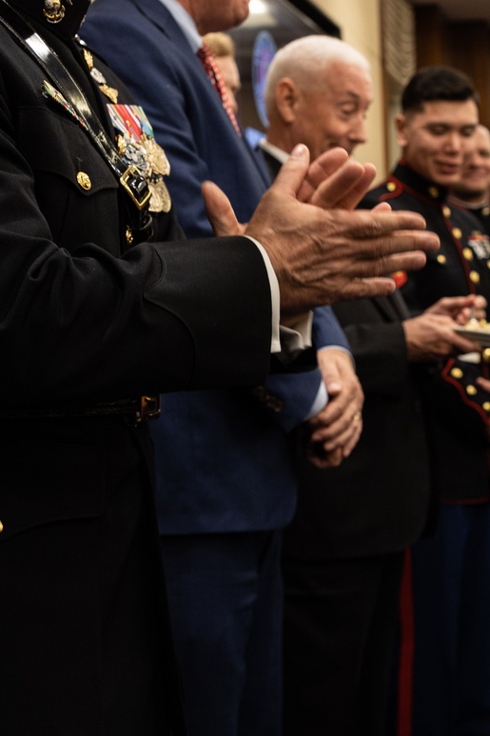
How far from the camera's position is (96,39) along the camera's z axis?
5.00 feet

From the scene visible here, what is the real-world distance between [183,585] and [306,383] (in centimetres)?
29

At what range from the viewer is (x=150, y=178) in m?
1.17

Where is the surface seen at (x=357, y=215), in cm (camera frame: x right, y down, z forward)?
(10, -13, 104)

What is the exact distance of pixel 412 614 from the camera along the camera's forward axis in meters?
2.51

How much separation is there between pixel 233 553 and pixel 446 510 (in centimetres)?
112

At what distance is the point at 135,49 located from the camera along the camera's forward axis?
150cm

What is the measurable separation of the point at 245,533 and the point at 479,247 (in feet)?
4.77

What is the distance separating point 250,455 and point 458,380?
1149 mm

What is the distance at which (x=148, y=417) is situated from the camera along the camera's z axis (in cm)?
114

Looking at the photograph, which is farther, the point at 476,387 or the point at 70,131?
the point at 476,387

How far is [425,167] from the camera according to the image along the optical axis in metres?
2.60

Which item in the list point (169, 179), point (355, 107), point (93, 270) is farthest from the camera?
point (355, 107)

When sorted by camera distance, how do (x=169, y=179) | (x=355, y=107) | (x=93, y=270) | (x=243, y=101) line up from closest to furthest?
1. (x=93, y=270)
2. (x=169, y=179)
3. (x=355, y=107)
4. (x=243, y=101)

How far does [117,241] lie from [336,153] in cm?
21

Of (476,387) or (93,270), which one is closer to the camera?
(93,270)

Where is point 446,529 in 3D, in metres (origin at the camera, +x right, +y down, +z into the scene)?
(0.42, 0.34, 2.51)

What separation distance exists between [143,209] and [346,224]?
0.67ft

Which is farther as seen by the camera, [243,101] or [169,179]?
[243,101]

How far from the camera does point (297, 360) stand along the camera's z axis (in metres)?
1.35

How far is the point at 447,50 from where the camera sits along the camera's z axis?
810 cm

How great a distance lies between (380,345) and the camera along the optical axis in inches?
83.0

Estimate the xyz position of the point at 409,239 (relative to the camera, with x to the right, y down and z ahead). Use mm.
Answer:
(144, -112, 1050)
